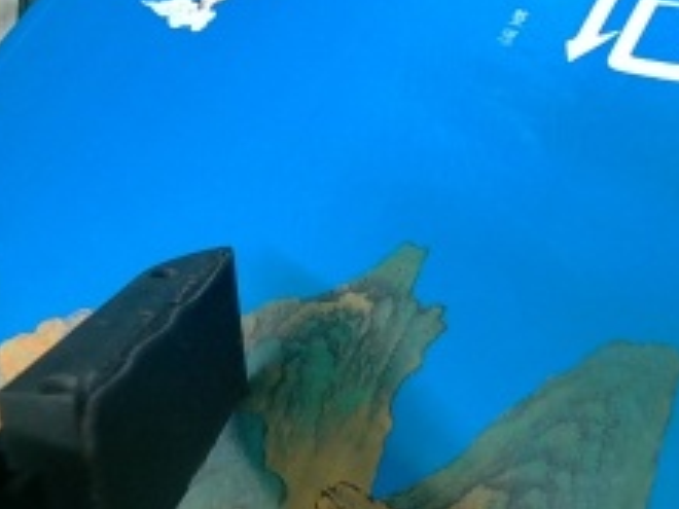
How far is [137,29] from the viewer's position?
0.573ft

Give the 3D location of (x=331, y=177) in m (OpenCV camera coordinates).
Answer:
(-0.001, -0.013, 0.114)

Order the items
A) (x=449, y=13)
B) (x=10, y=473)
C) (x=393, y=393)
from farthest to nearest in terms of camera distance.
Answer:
(x=449, y=13), (x=393, y=393), (x=10, y=473)

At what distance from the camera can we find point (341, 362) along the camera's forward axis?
9.6 centimetres

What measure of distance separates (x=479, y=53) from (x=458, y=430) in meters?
0.065

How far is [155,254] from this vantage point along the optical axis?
0.127 m

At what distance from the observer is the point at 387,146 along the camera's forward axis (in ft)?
0.367

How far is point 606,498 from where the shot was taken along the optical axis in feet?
0.240

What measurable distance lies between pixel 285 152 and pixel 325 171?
12mm

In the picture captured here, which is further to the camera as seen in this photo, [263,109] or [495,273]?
[263,109]

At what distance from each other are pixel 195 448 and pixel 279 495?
0.015 m

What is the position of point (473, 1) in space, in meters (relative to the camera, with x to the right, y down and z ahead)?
(0.025, -0.048, 0.122)

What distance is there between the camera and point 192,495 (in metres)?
0.099

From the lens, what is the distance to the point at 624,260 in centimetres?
8.3

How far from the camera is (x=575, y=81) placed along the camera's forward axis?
0.098m

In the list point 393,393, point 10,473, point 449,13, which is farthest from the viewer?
point 449,13

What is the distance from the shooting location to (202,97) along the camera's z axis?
0.484 feet

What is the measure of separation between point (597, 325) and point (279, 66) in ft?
0.289

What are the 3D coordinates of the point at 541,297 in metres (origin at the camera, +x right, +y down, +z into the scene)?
(0.027, 0.006, 0.086)

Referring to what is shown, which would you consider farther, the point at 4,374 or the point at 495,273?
the point at 4,374

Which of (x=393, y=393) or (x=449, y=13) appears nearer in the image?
(x=393, y=393)

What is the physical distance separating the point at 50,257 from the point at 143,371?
0.251ft

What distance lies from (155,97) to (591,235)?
106 mm
